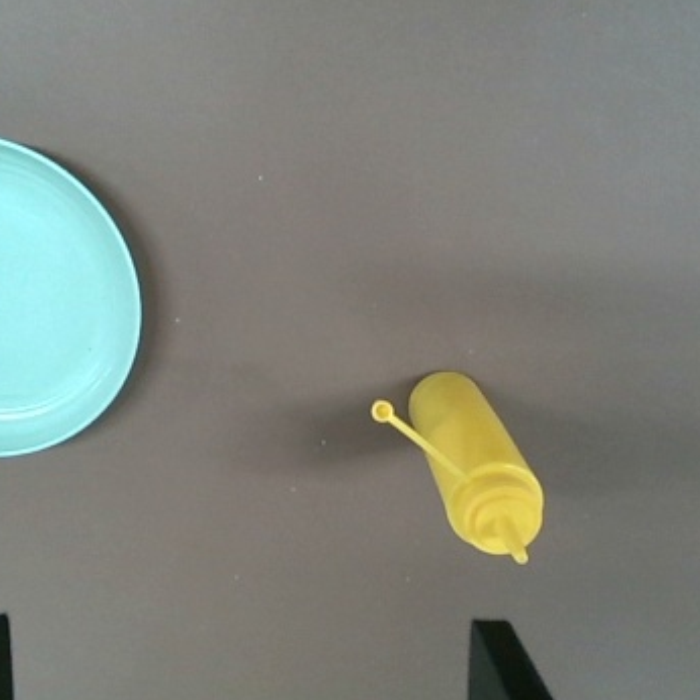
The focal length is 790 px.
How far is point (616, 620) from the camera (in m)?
0.570
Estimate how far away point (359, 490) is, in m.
0.535
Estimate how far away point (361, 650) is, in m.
0.576
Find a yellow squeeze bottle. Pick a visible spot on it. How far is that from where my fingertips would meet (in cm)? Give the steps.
Where the fingertips would meet: pixel (246, 636), depth ≈ 16.4 cm
Yellow squeeze bottle: pixel (492, 498), depth ≈ 37.2 cm
Ahead = object depth − fingertip depth = 37.2 − 16.4 = 20.8 cm
Right of the fingertips ≈ 10.3 cm
Down from the fingertips ≈ 1.0 cm
Distance = √(ahead² + right² + down²) = √(20.8² + 10.3² + 1.0²) = 23.2 cm
